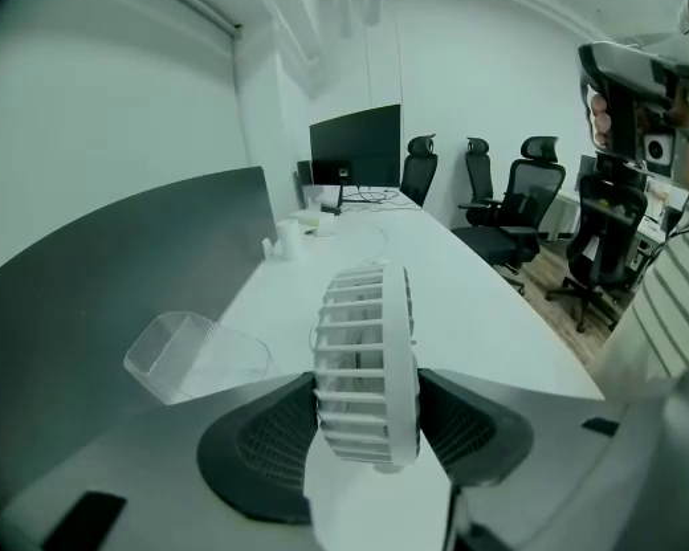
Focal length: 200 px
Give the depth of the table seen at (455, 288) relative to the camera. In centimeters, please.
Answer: The table seen at (455, 288) has a depth from the camera of 36.2cm.
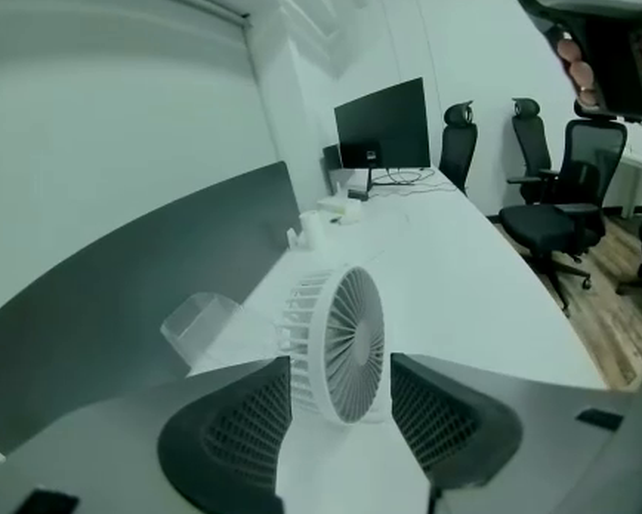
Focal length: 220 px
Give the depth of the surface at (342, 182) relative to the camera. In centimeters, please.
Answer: The surface at (342, 182) has a depth from the camera of 124.5cm.
